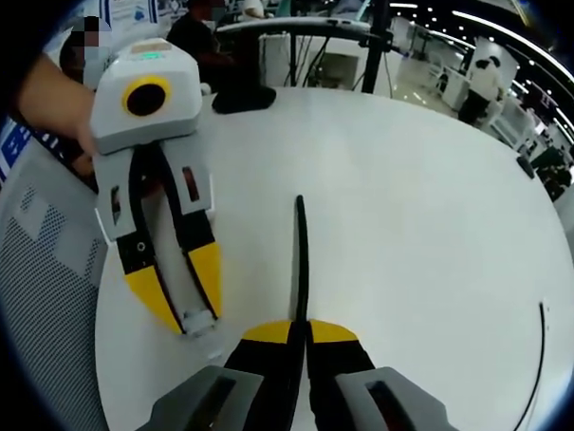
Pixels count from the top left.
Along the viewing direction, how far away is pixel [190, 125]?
It's roughly 0.114 m from the lens.
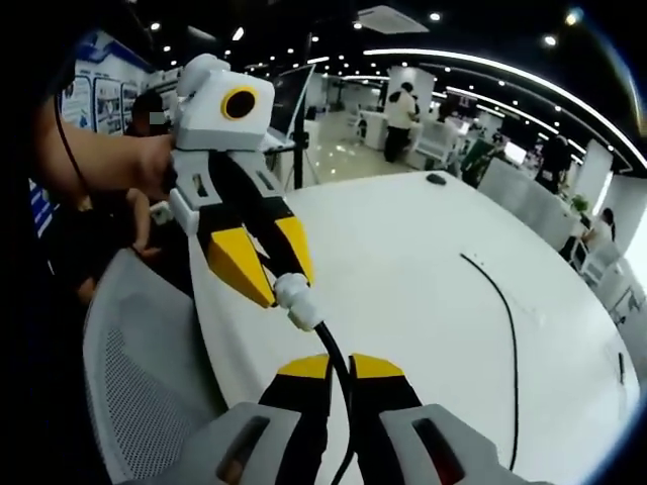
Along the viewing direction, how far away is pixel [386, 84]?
It's roughly 4.402 m from the lens.
